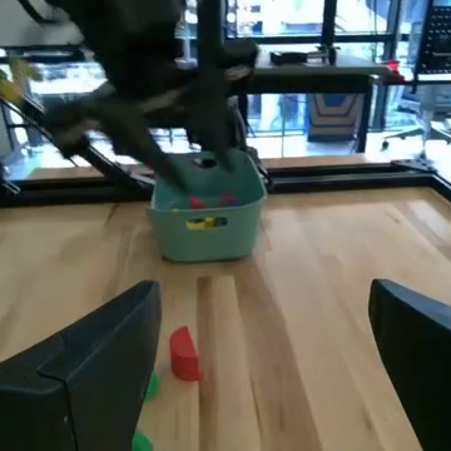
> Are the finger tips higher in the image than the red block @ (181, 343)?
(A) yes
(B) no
A
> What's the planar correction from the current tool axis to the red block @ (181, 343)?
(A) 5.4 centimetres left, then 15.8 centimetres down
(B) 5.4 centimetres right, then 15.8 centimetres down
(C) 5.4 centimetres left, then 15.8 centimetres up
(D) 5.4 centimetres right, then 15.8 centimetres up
A
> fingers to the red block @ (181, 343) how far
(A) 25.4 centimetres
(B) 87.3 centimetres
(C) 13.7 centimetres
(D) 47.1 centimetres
A
